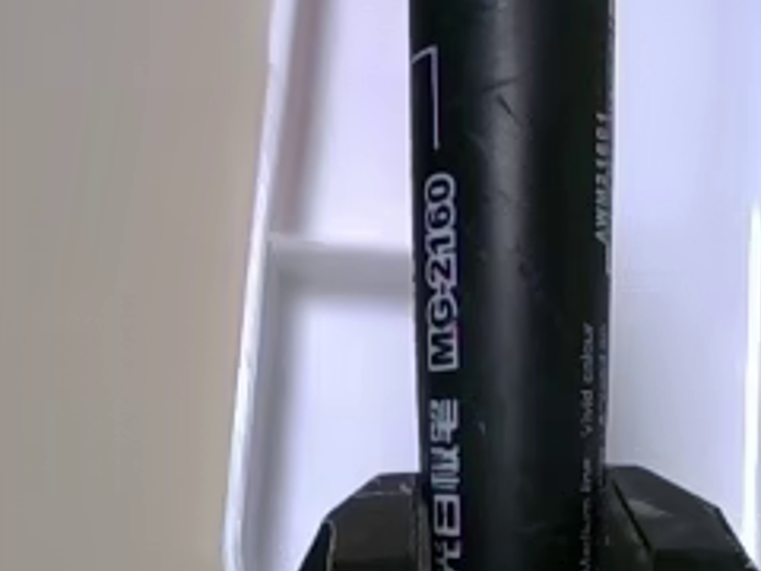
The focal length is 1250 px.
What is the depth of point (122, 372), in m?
0.196
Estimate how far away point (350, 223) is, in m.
0.199
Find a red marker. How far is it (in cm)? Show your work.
Pixel: (512, 321)
Endpoints: (421, 431), (605, 431)
Apparent span = 605 - 421 = 184 px
Real span ~ 1.6 cm
Distance = focal length * real span / apparent span = 1250 * 1.6 / 184 = 10.9 cm
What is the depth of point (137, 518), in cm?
19.3
